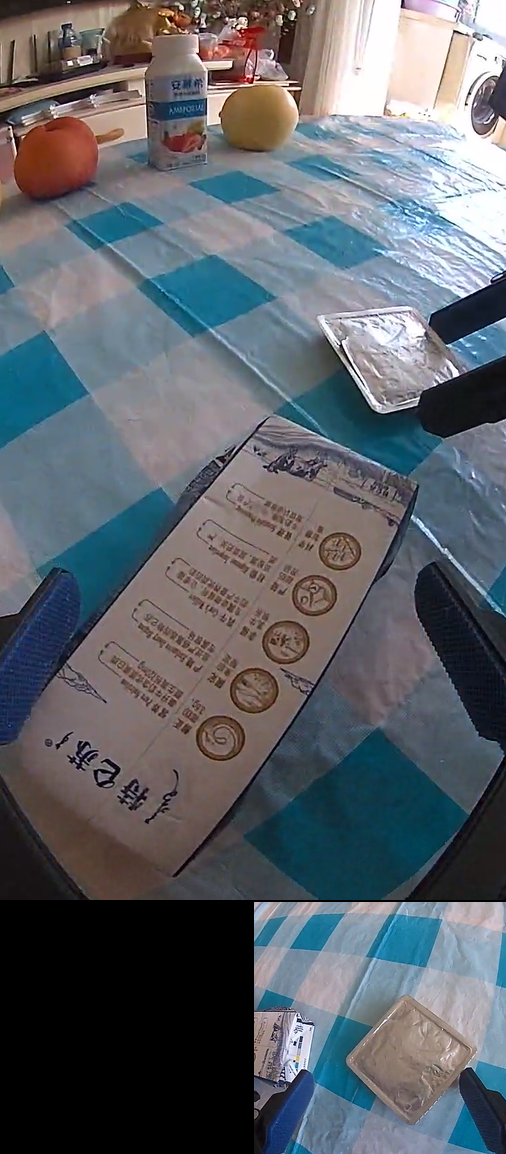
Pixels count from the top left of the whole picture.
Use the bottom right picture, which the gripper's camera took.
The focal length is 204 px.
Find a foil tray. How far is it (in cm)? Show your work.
Pixel: (410, 1059)
Opposite edges: (376, 1095), (443, 1021)
Size in pixels = sqrt((443 - 376)^2 + (1095 - 1021)^2) = 100 px
True size ≈ 6.3 cm
Depth = focal length * true size / size in pixels = 204 * 6.3 / 100 = 12.9 cm
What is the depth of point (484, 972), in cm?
13.9
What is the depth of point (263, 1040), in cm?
13.5
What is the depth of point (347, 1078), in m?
0.140
